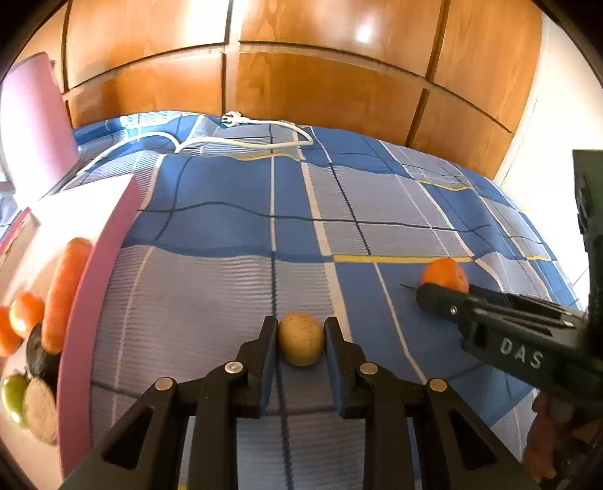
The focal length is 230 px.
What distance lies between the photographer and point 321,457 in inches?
3.21

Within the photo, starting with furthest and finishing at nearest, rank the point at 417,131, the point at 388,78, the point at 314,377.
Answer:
1. the point at 417,131
2. the point at 388,78
3. the point at 314,377

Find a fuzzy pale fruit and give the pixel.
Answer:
[40,411]

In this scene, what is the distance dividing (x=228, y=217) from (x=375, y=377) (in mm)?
164

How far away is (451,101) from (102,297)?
0.650 meters

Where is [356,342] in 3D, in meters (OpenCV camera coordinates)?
(0.034, 0.047, 0.129)

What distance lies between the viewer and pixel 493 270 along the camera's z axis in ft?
0.621

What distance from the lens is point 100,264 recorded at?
11.1 cm

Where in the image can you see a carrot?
[64,294]

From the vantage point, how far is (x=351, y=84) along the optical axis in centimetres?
32.8

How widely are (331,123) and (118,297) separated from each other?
439 millimetres

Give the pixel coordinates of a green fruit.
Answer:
(13,396)

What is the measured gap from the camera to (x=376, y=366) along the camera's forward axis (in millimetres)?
78

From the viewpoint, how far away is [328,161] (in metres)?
0.282

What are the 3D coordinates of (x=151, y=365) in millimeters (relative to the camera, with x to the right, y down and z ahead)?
(-80, 56, 98)

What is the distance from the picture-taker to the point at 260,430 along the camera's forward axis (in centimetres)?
8.8

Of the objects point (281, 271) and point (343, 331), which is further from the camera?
point (281, 271)

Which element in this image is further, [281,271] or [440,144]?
[440,144]

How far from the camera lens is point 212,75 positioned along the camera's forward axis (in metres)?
0.286

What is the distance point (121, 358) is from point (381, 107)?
1.724 feet

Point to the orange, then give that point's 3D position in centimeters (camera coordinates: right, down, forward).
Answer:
[445, 275], at (10.4, 0.9, 14.1)
